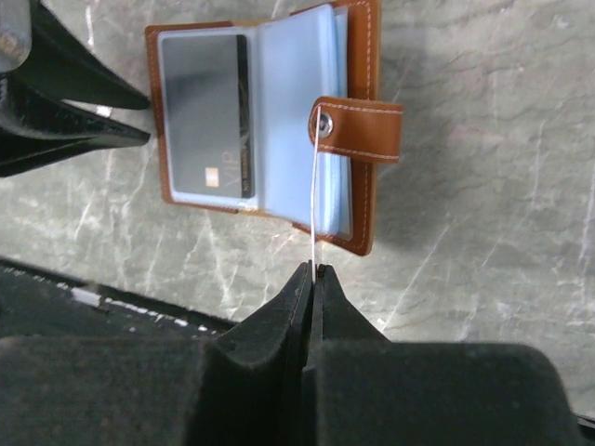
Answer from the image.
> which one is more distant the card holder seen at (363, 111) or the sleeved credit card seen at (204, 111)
sleeved credit card
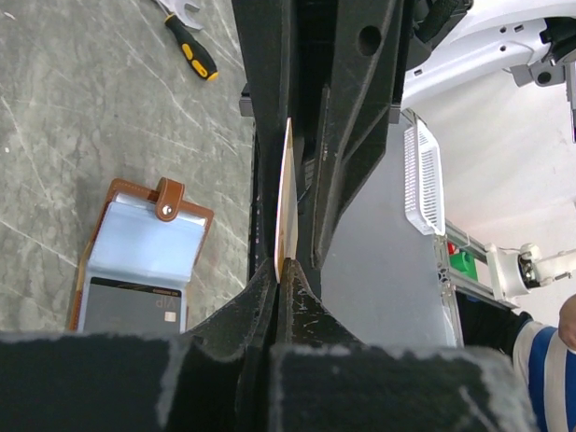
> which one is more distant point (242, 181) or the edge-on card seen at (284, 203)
point (242, 181)
